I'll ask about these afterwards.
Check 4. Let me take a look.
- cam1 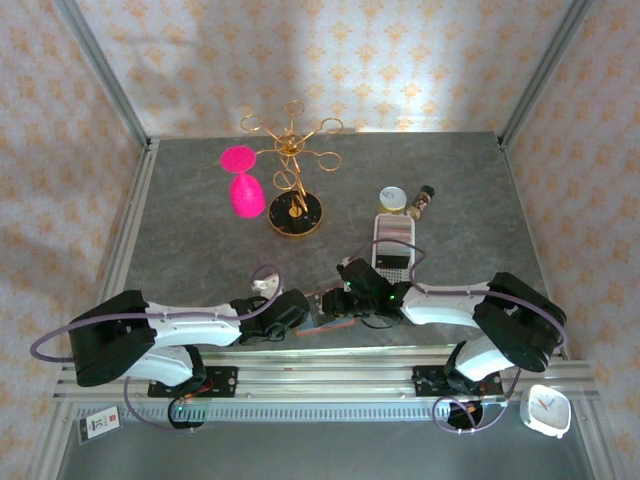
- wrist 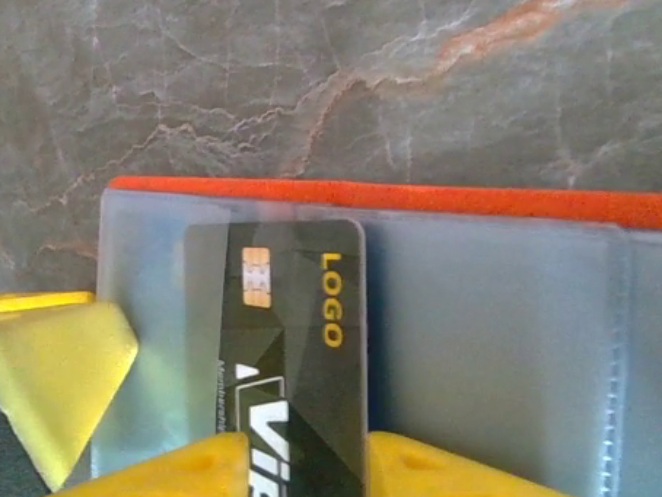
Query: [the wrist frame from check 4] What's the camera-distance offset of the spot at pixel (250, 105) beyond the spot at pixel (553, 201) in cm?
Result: About 3.8 centimetres.
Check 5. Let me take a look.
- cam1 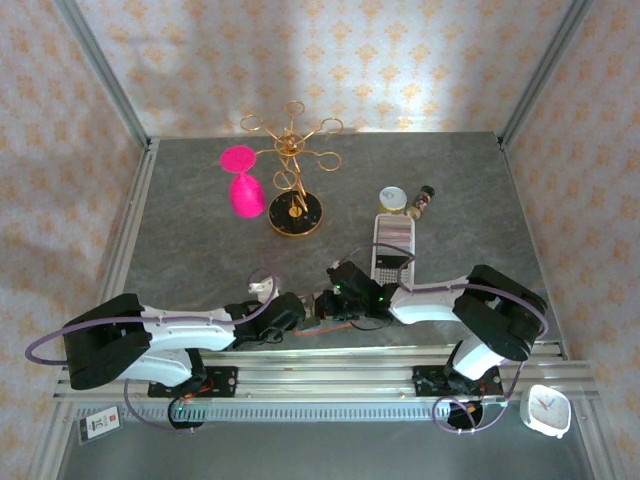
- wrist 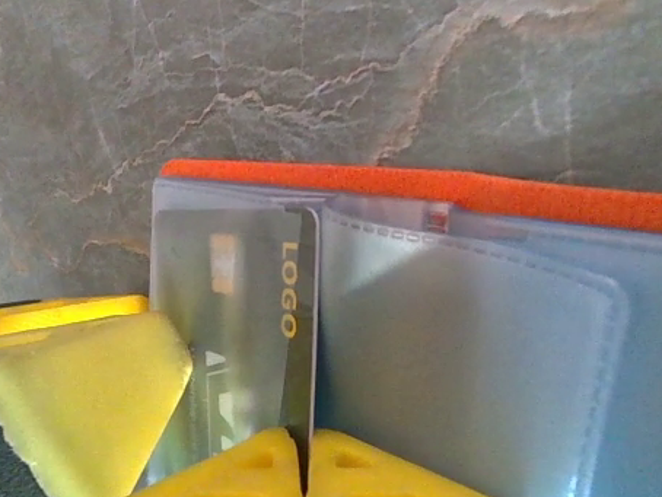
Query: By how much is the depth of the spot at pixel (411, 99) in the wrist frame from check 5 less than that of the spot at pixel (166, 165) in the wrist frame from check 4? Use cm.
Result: 5.1 centimetres.
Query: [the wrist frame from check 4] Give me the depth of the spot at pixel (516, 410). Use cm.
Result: About 8.6 centimetres.
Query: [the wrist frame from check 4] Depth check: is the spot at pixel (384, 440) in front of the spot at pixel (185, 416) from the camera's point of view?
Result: Yes.
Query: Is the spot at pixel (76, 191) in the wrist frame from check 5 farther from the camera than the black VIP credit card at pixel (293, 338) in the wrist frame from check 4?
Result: Yes.
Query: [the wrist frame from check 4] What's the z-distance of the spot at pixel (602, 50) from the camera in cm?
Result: About 8.6 centimetres.
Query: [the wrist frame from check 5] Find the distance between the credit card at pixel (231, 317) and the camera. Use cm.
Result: About 10.8 centimetres.
